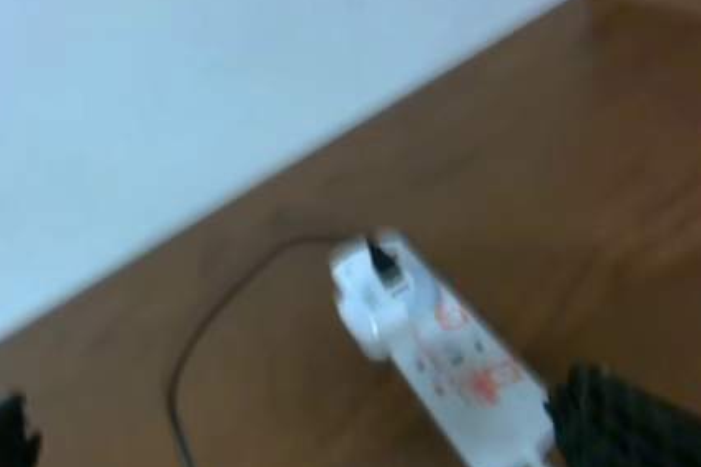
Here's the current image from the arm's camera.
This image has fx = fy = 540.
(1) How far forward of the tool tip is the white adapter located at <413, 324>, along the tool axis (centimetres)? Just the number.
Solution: 24
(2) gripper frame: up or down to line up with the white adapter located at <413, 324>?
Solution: down
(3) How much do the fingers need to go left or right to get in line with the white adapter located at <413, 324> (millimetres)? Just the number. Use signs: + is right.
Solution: +97
